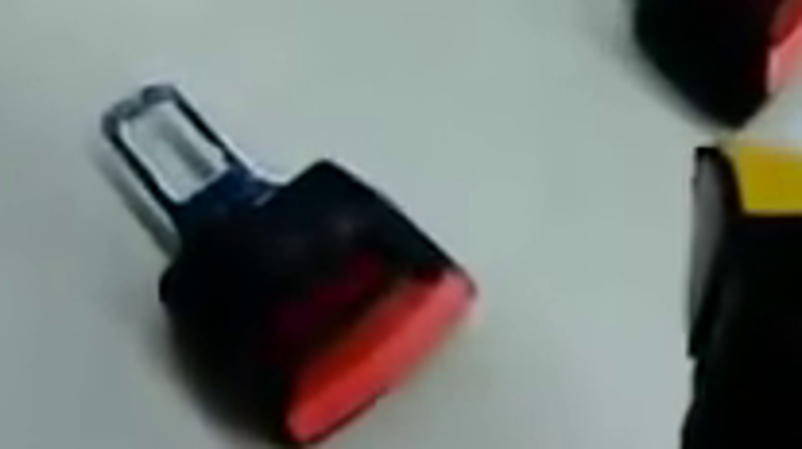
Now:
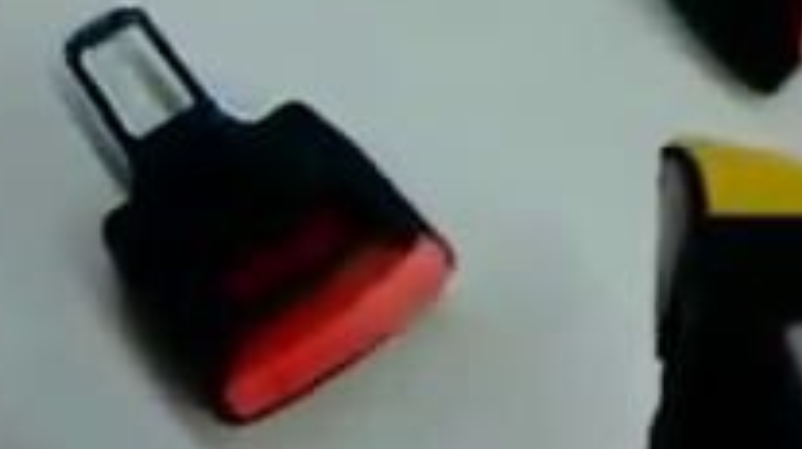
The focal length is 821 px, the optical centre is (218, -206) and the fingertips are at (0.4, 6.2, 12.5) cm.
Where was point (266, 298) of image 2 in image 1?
[314, 335]
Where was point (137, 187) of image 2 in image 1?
[183, 247]
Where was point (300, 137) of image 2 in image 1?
[330, 192]
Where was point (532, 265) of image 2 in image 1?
[541, 299]
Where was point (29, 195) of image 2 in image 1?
[77, 258]
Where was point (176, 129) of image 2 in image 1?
[214, 193]
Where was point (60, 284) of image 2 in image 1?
[114, 336]
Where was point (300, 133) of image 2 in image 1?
[330, 188]
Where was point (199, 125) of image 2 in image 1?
[235, 189]
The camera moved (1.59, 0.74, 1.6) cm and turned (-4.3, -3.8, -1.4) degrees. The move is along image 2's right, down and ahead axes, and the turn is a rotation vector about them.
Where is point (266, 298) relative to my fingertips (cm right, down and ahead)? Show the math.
Same point in image 1: (314, 335)
Lens distortion: too large to triangulate
Estimated depth ≈ 11.3 cm
Right of the camera ≈ 0.8 cm
Down from the camera ≈ 8.0 cm
From the fingertips = (right, down, depth) - fingertips = (0.8, 8.0, 11.3) - (0.4, 6.2, 12.5) = (0.4, 1.8, -1.2) cm
Would closing now pinch that exact spot? no
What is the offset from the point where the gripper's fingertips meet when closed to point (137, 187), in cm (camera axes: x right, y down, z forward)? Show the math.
Same point in image 1: (183, 247)
Lens distortion: noticeable, but triangulation still works here
Without the rotation = (183, 247) rotated by (4.3, 3.8, 1.4) degrees = (228, 169)
Parallax in x = 228 - 137 = 91 px
Pixels from centre = 228 - 218 = 10 px
Depth = (focal length × move right - pixels from centre × move ahead) / parallax = (821 × 1.59 - 10 × 1.6) / 91 = (1305.39 - 16) / 91 = 1289.39 / 91 = 14.2 cm
Right of the camera ≈ -1.5 cm
Down from the camera ≈ 7.4 cm
From the fingertips = (right, down, depth) - fingertips = (-1.5, 7.4, 14.2) - (0.4, 6.2, 12.5) = (-1.9, 1.2, 1.7) cm
Would closing now pinch that exact spot? no
